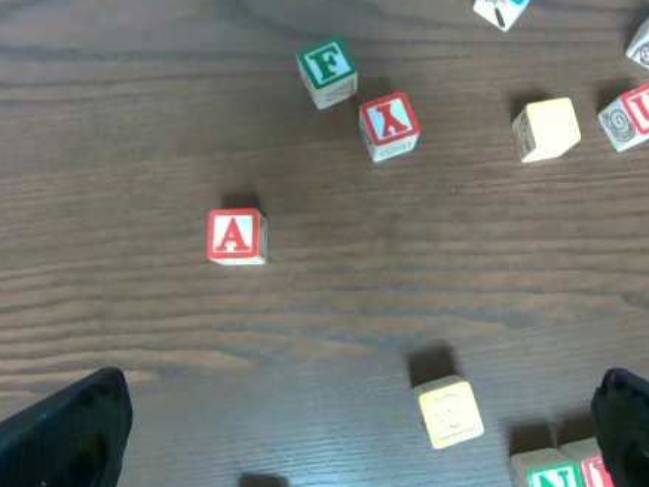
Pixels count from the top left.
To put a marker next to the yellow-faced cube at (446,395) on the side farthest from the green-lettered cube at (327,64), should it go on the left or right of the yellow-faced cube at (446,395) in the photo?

right

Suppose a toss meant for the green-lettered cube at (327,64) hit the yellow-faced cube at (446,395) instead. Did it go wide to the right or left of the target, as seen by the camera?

right

